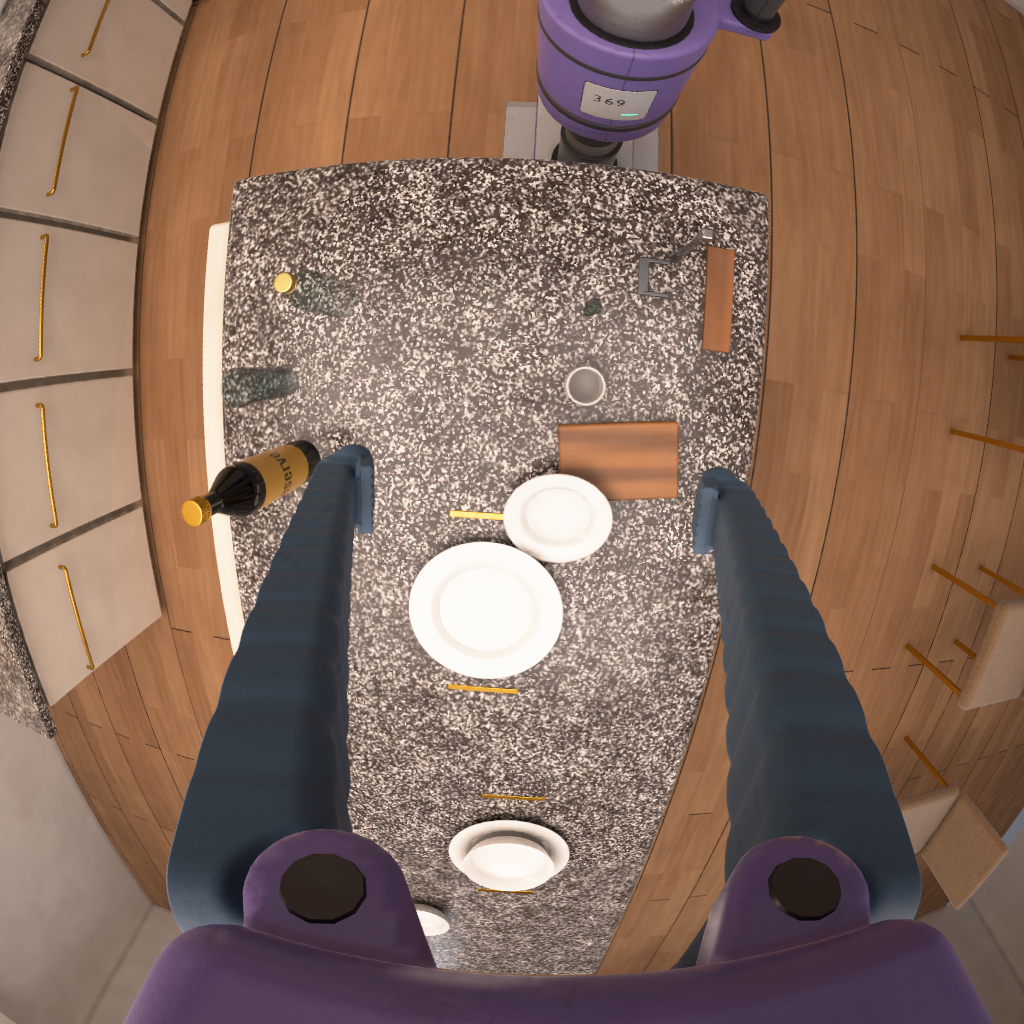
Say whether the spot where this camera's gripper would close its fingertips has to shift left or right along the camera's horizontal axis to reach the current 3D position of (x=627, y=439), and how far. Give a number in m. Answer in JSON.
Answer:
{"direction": "right", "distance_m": 0.172}

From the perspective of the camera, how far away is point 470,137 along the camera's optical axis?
1438 millimetres

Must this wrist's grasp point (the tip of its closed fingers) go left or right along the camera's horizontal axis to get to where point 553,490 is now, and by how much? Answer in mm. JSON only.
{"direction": "right", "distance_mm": 53}

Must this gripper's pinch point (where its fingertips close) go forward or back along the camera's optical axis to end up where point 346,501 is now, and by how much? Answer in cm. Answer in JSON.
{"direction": "back", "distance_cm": 9.3}

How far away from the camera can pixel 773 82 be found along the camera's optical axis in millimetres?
1294

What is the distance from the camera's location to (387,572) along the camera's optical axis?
0.910 m

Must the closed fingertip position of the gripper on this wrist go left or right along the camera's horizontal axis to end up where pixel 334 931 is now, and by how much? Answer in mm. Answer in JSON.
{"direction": "left", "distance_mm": 31}

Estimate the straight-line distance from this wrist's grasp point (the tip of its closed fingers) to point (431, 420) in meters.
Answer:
0.566

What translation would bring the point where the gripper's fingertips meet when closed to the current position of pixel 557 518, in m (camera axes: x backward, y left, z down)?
(-0.548, -0.062, 0.023)

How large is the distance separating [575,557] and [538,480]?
16.7 centimetres

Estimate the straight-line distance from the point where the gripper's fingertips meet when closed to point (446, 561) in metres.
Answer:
0.599

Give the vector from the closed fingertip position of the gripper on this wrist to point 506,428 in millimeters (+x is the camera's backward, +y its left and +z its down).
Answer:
(-529, 23, -125)

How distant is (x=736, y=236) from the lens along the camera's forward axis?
2.370ft

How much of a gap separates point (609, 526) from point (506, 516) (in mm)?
171

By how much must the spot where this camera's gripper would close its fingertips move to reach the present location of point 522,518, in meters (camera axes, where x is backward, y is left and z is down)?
(-0.547, -0.003, 0.023)

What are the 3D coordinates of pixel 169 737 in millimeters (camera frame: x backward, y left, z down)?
(-2241, 1936, 1275)

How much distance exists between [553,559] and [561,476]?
0.557 feet

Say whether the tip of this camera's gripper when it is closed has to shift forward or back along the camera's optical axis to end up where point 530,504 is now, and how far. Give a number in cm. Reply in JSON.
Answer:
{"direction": "forward", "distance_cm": 53.7}

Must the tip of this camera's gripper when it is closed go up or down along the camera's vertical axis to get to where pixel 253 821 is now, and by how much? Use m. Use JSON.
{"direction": "down", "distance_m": 0.051}

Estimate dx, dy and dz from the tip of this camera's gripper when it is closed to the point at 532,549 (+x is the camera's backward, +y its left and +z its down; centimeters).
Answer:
(-57.5, -2.1, 7.6)
